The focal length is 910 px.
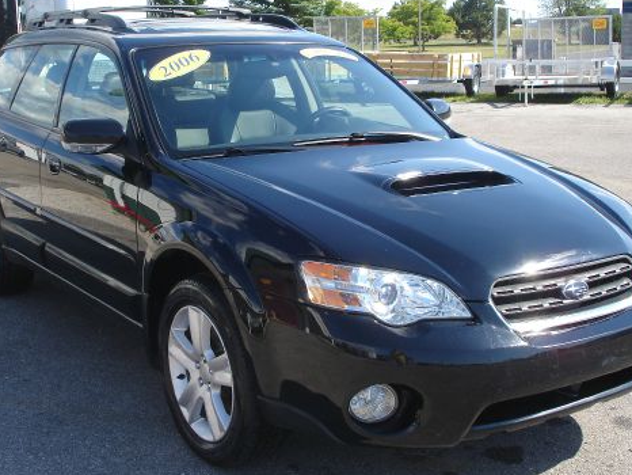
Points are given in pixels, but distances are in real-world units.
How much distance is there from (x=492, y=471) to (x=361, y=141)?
1.67m

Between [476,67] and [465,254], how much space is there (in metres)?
22.1

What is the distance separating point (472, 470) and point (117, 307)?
1838 mm

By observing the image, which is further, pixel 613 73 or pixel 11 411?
pixel 613 73

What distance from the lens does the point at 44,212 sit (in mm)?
4988

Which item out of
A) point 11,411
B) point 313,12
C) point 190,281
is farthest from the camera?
point 313,12

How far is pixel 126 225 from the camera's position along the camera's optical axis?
411 cm

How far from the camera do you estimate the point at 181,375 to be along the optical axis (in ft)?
12.4

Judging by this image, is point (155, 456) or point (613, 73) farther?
point (613, 73)

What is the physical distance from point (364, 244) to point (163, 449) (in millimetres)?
1348

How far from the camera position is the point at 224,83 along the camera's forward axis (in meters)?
4.41

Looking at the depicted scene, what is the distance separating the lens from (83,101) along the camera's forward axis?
4690 mm

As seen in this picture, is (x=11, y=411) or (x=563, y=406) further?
(x=11, y=411)

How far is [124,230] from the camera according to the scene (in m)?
4.14

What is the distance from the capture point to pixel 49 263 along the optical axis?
16.5 feet

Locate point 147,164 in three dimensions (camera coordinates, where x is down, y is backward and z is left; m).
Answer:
(-0.32, -3.98, 0.74)

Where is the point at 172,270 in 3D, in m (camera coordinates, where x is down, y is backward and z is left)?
(0.14, -3.88, 0.61)

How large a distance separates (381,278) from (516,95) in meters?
21.8

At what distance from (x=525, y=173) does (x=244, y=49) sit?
1.56 metres

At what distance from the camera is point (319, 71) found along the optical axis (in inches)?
190

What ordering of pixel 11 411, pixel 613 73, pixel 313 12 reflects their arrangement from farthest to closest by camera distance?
pixel 313 12 > pixel 613 73 > pixel 11 411

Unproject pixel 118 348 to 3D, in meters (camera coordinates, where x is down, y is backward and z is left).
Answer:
(0.62, -5.09, 1.11)

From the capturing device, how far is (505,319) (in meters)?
3.12
